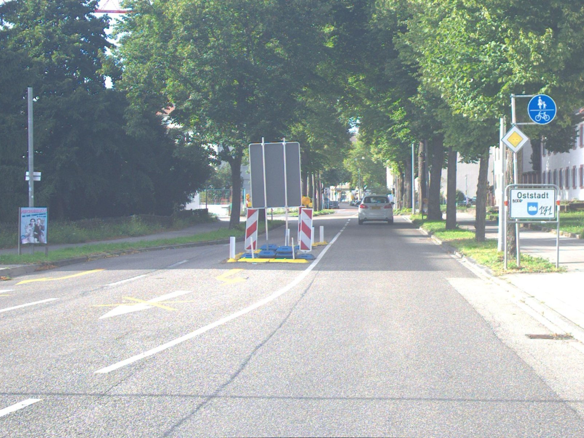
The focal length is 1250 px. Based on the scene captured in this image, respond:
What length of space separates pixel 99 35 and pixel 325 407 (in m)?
52.1

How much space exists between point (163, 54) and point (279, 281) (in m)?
25.8

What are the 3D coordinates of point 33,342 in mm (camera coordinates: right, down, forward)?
(-2721, 1293, 13181)

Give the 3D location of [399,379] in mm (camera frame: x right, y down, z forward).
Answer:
(949, 1412, 11057)

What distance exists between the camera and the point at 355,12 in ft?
192

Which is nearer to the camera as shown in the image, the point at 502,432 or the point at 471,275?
the point at 502,432

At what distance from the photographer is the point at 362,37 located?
5857 centimetres

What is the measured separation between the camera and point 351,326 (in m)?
15.8

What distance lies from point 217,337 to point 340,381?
11.4 ft

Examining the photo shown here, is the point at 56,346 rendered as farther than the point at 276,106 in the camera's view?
No

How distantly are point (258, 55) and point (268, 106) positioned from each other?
2.87 meters

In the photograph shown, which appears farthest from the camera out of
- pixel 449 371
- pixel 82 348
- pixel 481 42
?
pixel 481 42

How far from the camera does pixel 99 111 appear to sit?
5748cm

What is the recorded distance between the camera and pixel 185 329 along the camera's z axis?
584 inches

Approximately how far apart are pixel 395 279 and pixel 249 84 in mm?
25219

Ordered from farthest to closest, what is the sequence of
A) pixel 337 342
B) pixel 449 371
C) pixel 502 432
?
pixel 337 342 → pixel 449 371 → pixel 502 432

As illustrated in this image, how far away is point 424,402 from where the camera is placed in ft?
31.6

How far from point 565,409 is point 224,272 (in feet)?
54.2

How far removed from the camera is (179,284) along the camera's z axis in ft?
72.5

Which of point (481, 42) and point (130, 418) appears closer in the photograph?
point (130, 418)

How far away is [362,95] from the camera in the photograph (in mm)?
65425

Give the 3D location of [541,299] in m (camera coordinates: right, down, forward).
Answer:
(3.79, 1.22, 18.96)

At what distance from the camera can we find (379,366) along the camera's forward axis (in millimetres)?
11894
